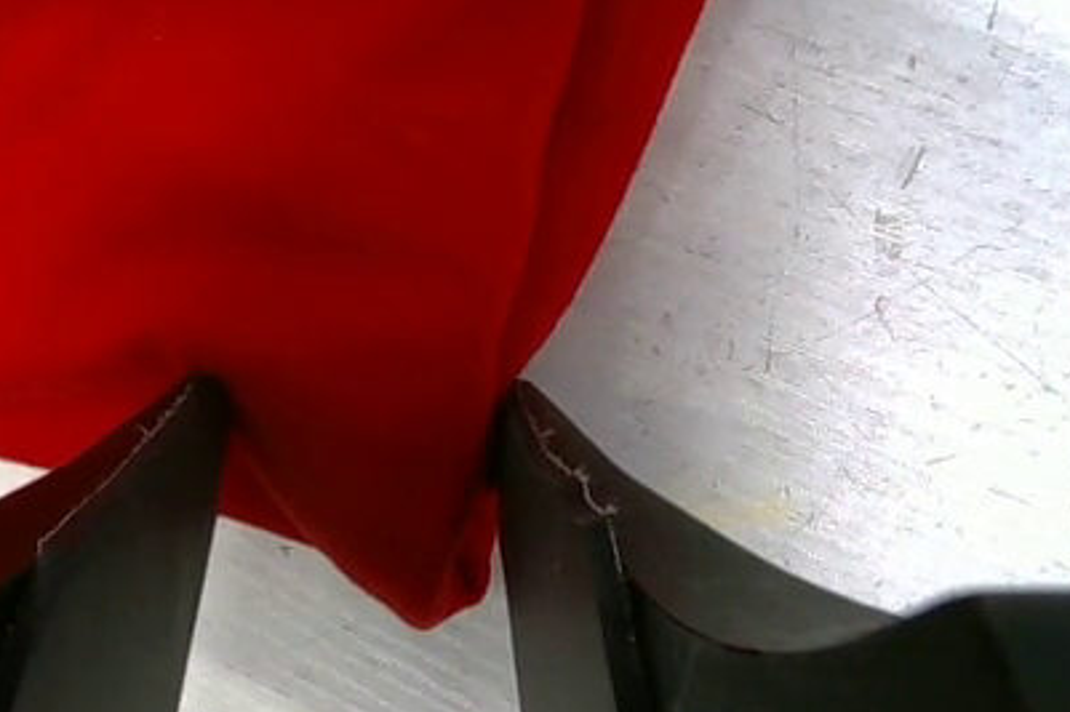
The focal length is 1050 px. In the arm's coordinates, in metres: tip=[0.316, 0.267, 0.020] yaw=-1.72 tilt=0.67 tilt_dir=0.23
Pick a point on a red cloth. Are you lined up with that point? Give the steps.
Red cloth: pixel (65, 22)
Where the gripper would land if lowered vertically: (356, 406)
Error right in the image ≈ -0.039 m
Error up in the image ≈ 0.053 m
Image right, in the arm's axes = (cos(yaw), sin(yaw)) = (cos(-1.72), sin(-1.72)) = (-0.149, -0.989)
Image up, in the arm's axes = (-sin(yaw), cos(yaw)) = (0.989, -0.149)
Move = error right · image right + error up · image up = -0.039 · (-0.149, -0.989) + 0.053 · (0.989, -0.149) = (0.058, 0.031) m
Target = tip + move = (0.316, 0.267) + (0.058, 0.031) = (0.374, 0.298) m
Length of the move = √(0.058² + 0.031²) = 0.066 m
Lined up (within 0.02 m)? 0.066 ≥ 0.02, so no
